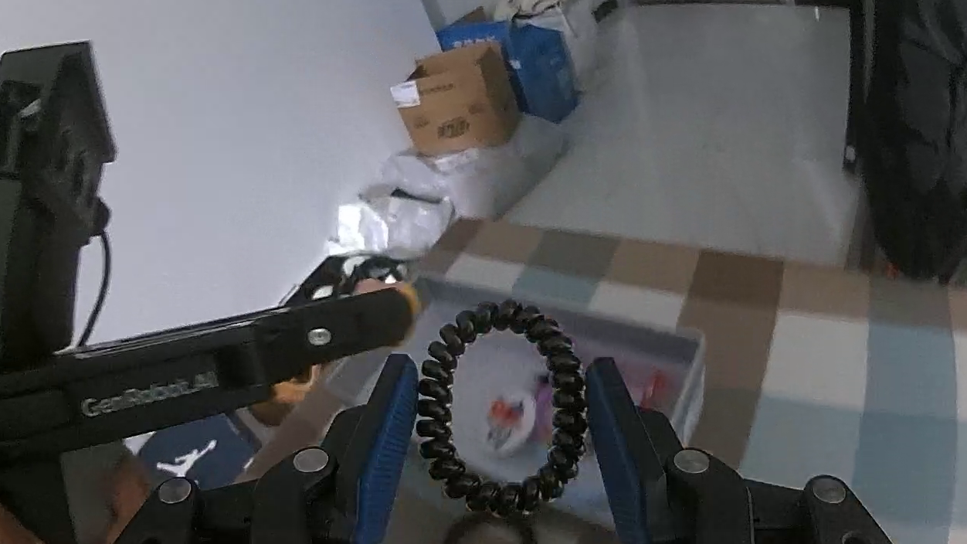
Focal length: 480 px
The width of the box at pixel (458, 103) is 28.8 centimetres.
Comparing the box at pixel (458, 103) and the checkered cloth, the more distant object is the box.
